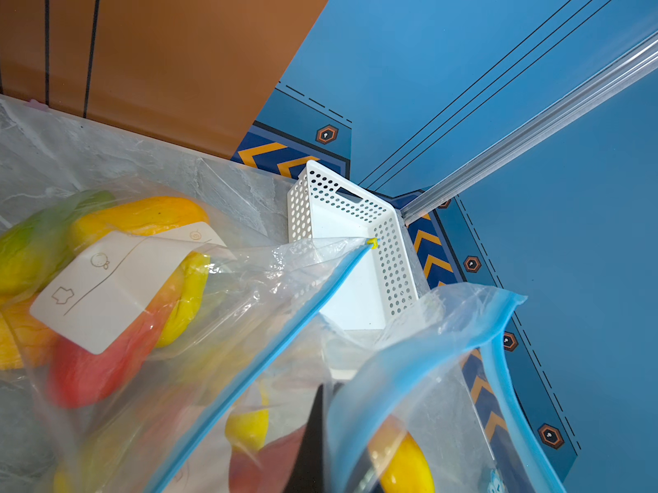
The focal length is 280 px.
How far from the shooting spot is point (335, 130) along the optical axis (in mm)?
523

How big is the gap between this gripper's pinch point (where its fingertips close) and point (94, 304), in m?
0.198

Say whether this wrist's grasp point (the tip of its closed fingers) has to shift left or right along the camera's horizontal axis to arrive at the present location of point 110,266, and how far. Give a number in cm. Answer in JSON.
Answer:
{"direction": "left", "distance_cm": 16.9}

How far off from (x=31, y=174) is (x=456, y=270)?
2.792ft

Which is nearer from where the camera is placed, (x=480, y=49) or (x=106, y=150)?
(x=106, y=150)

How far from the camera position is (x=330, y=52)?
0.392m

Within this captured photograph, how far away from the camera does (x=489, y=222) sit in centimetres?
73.5

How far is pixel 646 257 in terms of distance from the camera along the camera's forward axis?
0.526 meters

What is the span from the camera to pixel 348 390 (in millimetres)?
89

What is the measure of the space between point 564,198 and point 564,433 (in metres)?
0.486

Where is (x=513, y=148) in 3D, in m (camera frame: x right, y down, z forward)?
(0.467, -0.231, 0.683)

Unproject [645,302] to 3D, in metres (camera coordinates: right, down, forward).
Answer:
(0.613, 0.102, 0.523)

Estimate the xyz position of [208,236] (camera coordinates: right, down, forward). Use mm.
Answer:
(-119, -10, 276)

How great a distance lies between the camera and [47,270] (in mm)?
220

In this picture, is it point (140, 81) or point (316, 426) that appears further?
point (140, 81)

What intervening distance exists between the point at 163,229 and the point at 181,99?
0.236 meters

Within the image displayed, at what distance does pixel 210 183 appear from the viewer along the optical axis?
0.443m

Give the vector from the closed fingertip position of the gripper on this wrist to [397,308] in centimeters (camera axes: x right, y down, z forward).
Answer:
(13.7, 7.0, 46.7)

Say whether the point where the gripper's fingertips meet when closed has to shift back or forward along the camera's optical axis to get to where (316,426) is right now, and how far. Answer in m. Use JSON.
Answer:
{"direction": "back", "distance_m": 0.022}

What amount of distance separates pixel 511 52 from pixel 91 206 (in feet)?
2.107

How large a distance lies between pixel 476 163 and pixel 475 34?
372 millimetres

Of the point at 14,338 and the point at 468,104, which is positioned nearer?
the point at 14,338

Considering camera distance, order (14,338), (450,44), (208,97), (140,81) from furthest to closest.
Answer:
(450,44), (208,97), (140,81), (14,338)

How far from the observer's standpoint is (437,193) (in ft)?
2.678

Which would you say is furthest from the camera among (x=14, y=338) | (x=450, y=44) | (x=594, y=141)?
(x=594, y=141)

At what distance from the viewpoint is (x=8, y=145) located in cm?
29.7

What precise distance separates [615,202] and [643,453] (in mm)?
454
